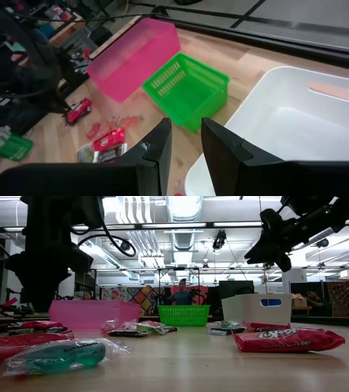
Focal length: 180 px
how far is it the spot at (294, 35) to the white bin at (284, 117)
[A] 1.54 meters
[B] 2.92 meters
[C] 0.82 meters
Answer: A
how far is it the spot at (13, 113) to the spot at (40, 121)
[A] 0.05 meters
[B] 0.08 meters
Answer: B
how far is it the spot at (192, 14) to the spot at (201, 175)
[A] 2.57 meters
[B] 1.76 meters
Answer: A
